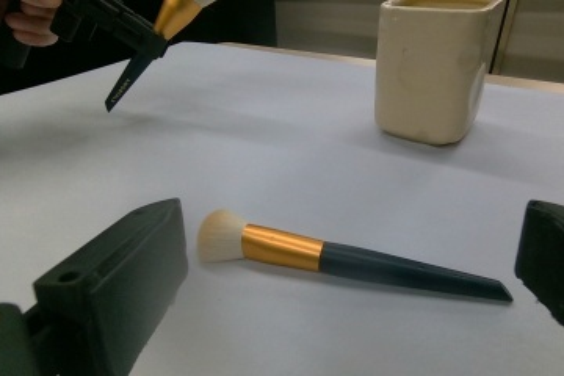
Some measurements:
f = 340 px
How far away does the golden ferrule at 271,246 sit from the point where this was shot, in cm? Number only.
19.1
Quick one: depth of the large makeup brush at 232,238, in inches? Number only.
7.6
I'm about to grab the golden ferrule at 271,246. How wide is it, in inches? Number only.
0.7
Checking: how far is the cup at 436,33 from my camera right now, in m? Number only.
0.244
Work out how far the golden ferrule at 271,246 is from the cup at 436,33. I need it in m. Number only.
0.189
